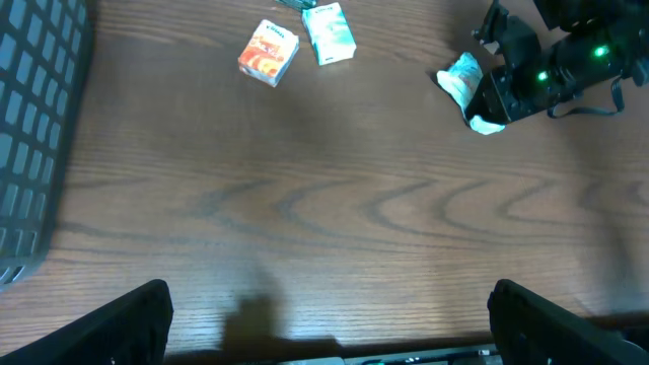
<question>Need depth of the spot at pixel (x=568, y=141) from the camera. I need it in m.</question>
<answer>The camera is 0.509 metres from the spot at pixel (x=568, y=141).</answer>
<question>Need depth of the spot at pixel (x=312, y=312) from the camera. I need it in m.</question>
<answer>The camera is 0.389 metres from the spot at pixel (x=312, y=312).</answer>
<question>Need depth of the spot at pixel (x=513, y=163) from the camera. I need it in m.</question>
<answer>The camera is 0.482 metres from the spot at pixel (x=513, y=163).</answer>
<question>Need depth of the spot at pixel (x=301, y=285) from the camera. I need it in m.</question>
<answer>The camera is 0.393 metres from the spot at pixel (x=301, y=285).</answer>
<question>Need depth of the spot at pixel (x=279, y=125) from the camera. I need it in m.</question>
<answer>The camera is 0.428 metres from the spot at pixel (x=279, y=125).</answer>
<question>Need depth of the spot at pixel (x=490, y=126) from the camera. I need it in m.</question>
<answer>The camera is 0.448 metres from the spot at pixel (x=490, y=126).</answer>
